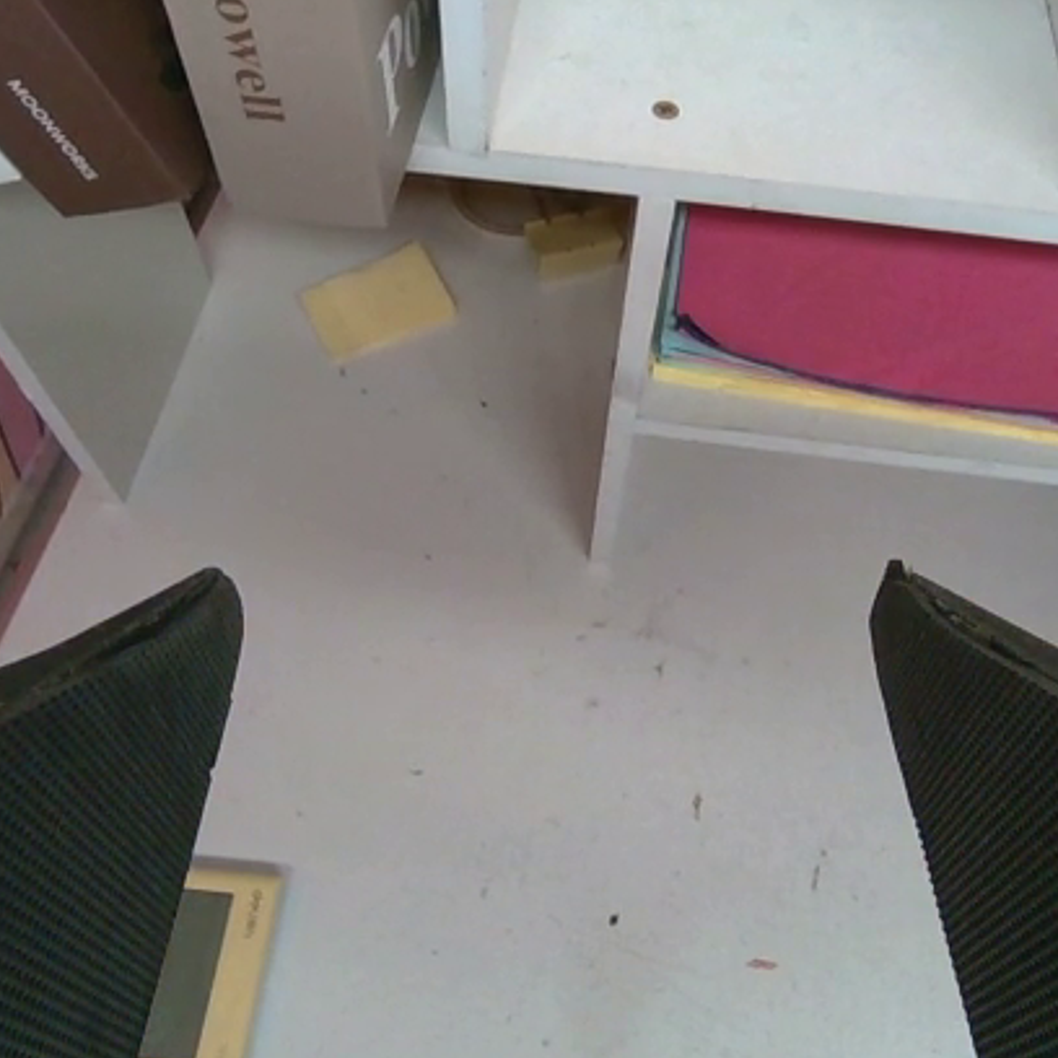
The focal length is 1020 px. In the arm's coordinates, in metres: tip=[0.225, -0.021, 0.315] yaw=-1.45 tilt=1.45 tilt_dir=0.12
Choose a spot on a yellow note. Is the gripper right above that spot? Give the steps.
Yellow note: pixel (390, 302)
Going straight down, the gripper lands at: (530, 933)
Offset right in the image ~ -0.084 m
Offset up in the image ~ 0.326 m
Image right, in the arm's axes = (cos(yaw), sin(yaw)) = (cos(-1.45), sin(-1.45)) = (0.121, -0.993)
Image up, in the arm's axes = (-sin(yaw), cos(yaw)) = (0.993, 0.121)
Move = offset right * image right + offset up * image up = -0.084 * (0.121, -0.993) + 0.326 * (0.993, 0.121) = (0.314, 0.123) m
Goal = tip + move = (0.225, -0.021) + (0.314, 0.123) = (0.539, 0.102) m
Distance to move = sqrt(0.314**2 + 0.123**2) = 0.337 m
Lined up (within 0.02 m)? 0.337 >= 0.02, so no
